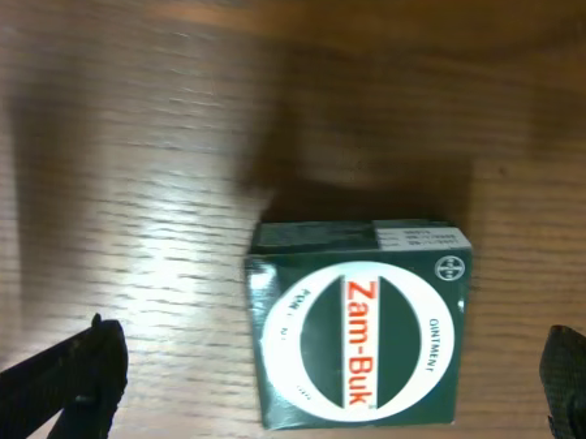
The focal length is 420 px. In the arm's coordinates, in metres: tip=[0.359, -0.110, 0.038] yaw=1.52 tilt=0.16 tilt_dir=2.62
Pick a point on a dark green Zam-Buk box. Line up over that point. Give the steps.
Dark green Zam-Buk box: at (357, 283)
Where the gripper would land: (325, 302)
Offset right in the image ≈ 0.009 m
Offset up in the image ≈ 0.005 m
Image right, in the arm's axes = (cos(yaw), sin(yaw)) = (cos(1.52), sin(1.52)) = (0.051, 0.999)
Image up, in the arm's axes = (-sin(yaw), cos(yaw)) = (-0.999, 0.051)
Move = offset right · image right + offset up · image up = 0.009 · (0.051, 0.999) + 0.005 · (-0.999, 0.051) = (-0.005, 0.009) m
New position = tip + move = (0.359, -0.110) + (-0.005, 0.009) = (0.354, -0.101) m
Distance to move = √((-0.005)² + 0.009²) = 0.010 m
Lined up already (within 0.02 m)? 0.010 < 0.02, so yes
